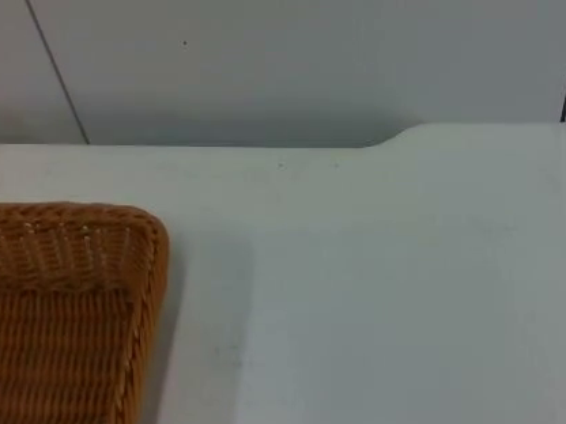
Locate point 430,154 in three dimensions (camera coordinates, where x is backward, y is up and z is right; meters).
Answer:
(-0.664, 0.046, 0.118)

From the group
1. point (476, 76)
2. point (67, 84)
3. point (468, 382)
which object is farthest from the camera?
point (67, 84)

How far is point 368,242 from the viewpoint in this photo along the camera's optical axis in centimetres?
60.7

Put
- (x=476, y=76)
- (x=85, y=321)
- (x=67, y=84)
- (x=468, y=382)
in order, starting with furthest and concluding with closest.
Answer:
1. (x=67, y=84)
2. (x=476, y=76)
3. (x=85, y=321)
4. (x=468, y=382)

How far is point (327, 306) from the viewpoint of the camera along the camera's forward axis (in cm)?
57.1

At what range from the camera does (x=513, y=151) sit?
2.152 feet

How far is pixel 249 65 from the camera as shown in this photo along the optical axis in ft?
2.17

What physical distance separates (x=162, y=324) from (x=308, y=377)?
112mm

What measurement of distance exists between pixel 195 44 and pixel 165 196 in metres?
0.12

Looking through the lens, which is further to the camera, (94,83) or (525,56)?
(94,83)

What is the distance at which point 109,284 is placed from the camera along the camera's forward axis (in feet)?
1.92

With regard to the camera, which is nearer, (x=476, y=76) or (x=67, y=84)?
(x=476, y=76)

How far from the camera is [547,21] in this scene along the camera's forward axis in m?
0.59

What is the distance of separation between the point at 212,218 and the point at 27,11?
0.668 ft

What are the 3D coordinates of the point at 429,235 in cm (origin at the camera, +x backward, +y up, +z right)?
(-60.6, -1.7, 10.8)

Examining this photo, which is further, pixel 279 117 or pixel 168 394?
pixel 279 117

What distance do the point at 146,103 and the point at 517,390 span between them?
38.4 cm

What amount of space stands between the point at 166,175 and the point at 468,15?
0.862ft

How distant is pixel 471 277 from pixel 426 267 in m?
0.03

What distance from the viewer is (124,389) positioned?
18.59 inches

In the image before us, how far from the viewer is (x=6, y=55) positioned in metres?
0.68

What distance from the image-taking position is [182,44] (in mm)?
654

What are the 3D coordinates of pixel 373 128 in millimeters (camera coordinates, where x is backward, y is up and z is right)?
(-698, 70, 76)
